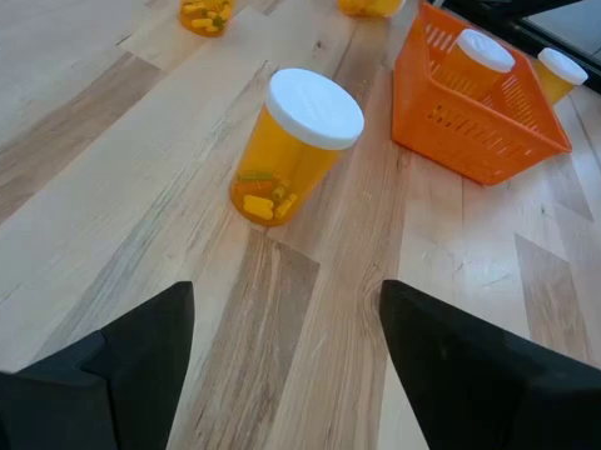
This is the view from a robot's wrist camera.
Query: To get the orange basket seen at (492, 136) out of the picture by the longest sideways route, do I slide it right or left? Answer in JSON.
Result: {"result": "left"}
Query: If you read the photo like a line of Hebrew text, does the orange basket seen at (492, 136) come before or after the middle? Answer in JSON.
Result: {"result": "before"}
